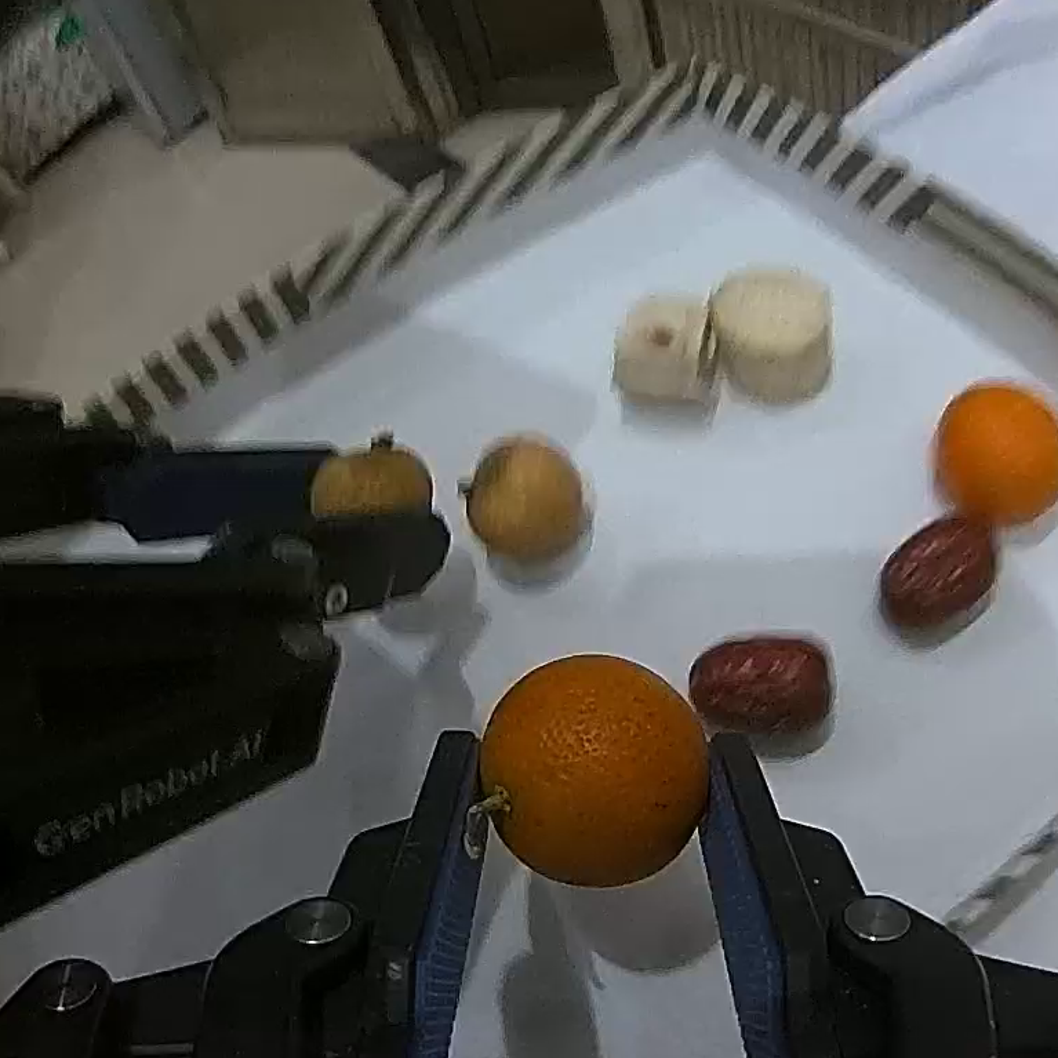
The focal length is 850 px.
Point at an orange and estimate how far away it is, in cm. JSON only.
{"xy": [595, 769], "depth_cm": 10.2}
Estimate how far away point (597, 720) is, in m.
0.104
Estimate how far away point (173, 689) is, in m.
0.092
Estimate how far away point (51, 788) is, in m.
0.064
